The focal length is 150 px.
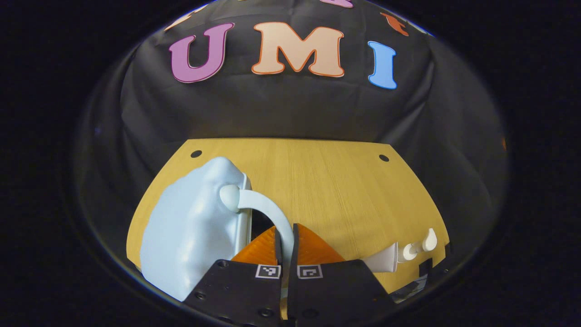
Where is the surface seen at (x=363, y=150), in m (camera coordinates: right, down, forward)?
(0.348, -0.090, 0.628)

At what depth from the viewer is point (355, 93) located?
1.592 feet

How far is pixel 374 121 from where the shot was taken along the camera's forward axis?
1.880 ft

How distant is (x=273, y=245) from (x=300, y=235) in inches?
1.03

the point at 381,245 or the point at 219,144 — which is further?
the point at 219,144

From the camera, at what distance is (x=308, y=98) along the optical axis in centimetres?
50.4

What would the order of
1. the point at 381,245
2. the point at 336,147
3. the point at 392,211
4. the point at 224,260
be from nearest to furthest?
the point at 224,260
the point at 381,245
the point at 392,211
the point at 336,147

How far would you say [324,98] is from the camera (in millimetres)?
505

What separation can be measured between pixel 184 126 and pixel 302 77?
1.952ft

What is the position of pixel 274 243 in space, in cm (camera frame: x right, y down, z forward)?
(-1.2, 6.9, 10.0)

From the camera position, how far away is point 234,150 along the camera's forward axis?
57.3cm

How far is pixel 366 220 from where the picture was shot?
34.9cm

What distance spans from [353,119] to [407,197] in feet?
1.442

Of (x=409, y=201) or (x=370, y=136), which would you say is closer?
(x=409, y=201)

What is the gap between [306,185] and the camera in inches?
17.76

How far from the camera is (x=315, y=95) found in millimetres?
495

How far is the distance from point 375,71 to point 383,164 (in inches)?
18.49

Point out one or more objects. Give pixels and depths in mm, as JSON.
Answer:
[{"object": "table", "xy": [336, 190], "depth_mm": 437}]
